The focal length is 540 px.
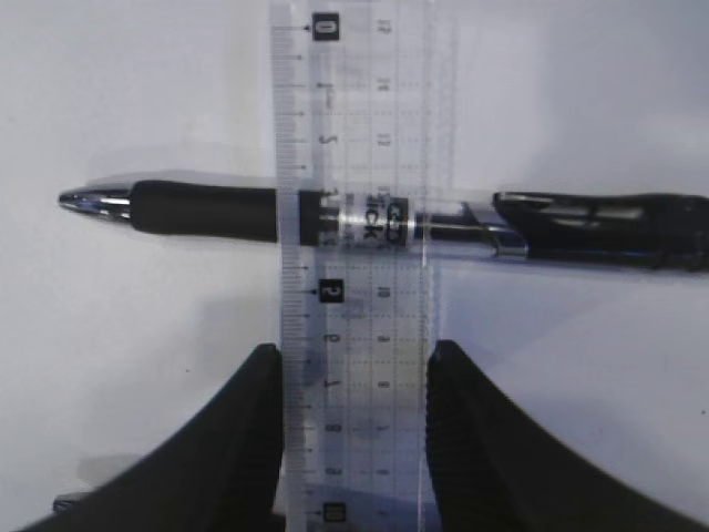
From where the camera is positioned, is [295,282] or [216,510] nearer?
[216,510]

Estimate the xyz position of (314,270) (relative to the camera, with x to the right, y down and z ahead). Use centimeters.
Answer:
(-0.9, 0.5, 10.9)

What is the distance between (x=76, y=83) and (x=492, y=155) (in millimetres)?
89

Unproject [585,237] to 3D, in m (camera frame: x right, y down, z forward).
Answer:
(0.046, -0.001, 0.109)

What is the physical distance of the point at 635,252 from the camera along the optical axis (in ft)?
0.360

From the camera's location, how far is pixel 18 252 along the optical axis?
123 mm

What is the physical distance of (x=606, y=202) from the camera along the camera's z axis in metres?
0.111

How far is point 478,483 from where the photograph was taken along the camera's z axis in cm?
7.9

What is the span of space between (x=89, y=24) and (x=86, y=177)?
0.104 feet

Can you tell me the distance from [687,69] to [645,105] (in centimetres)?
1.1

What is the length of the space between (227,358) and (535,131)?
0.085 m

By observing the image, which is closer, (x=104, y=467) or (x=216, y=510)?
(x=216, y=510)

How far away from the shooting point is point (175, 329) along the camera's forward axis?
0.412 feet

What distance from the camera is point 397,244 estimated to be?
108mm

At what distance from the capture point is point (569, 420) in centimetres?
12.8

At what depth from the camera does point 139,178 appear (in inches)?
4.69

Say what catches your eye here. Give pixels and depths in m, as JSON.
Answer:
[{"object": "pen", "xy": [443, 222], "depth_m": 0.110}, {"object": "ruler", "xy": [360, 255], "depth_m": 0.109}, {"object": "worktop", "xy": [134, 367], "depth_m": 0.128}]

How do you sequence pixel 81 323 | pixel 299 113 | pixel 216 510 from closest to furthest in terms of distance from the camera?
pixel 216 510 → pixel 299 113 → pixel 81 323
